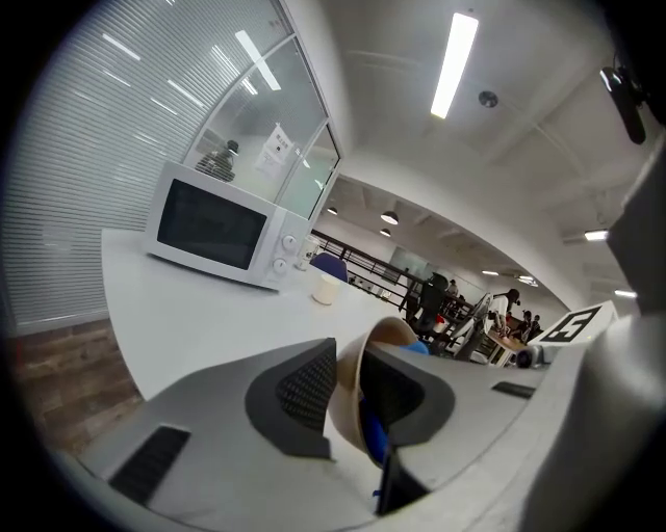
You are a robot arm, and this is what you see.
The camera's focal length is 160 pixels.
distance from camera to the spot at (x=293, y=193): 1.8 m
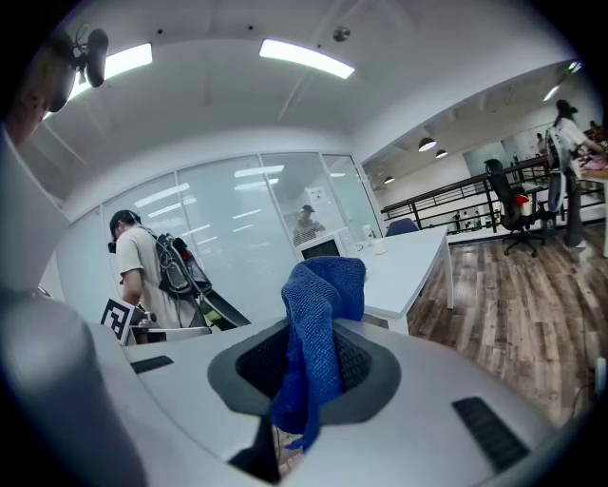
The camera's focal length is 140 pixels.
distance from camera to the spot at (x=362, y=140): 2.4 m
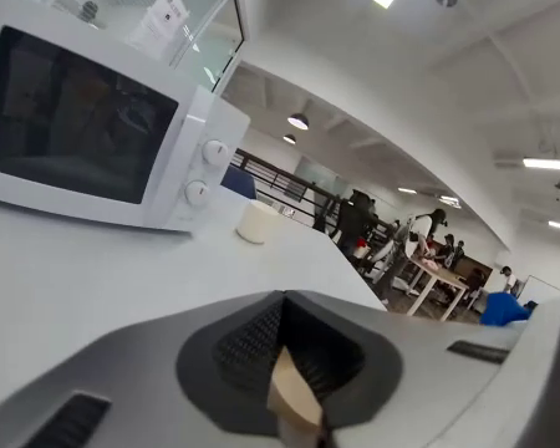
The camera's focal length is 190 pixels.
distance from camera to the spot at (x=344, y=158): 3.7 m
